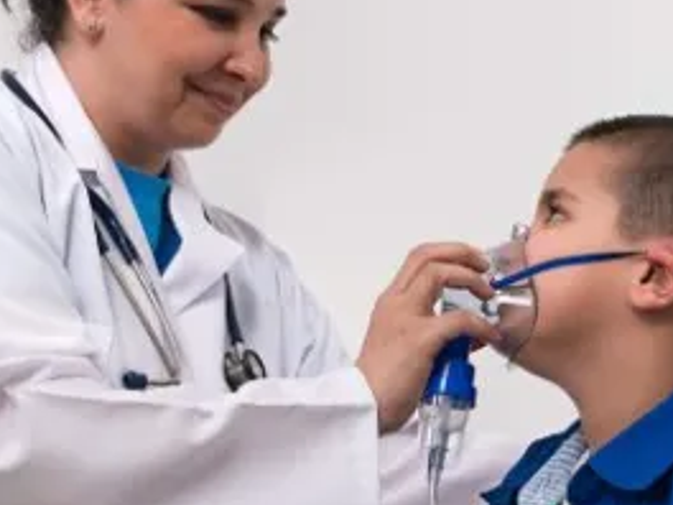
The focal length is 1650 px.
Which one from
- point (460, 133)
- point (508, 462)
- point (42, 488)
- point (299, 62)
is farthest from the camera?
point (299, 62)

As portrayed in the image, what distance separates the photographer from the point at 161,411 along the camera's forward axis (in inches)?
49.9

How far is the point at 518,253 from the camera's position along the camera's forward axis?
133cm

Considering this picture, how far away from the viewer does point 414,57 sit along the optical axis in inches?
93.8

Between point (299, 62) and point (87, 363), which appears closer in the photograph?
point (87, 363)

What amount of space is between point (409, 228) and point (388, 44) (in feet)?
1.03

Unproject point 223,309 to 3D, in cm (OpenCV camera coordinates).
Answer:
(-11, 6, 166)

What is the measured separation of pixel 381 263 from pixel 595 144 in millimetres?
1032

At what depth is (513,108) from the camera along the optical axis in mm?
2096

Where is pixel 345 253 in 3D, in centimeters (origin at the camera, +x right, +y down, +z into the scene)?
(1, 0, 251)

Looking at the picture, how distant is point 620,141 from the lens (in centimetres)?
136

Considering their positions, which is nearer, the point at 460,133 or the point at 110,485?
the point at 110,485

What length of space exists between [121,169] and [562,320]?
23.2 inches

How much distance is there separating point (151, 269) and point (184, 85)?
195 millimetres

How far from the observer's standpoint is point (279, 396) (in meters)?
1.29

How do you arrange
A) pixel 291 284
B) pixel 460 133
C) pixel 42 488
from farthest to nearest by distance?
1. pixel 460 133
2. pixel 291 284
3. pixel 42 488

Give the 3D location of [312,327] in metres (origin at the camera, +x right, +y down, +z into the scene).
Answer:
(-0.03, 0.08, 1.83)

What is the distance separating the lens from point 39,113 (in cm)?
162

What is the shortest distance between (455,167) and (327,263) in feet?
1.38

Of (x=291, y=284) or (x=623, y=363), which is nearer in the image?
(x=623, y=363)

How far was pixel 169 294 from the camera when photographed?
5.28 feet

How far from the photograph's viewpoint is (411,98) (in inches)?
93.1

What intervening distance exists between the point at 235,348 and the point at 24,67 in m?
0.38
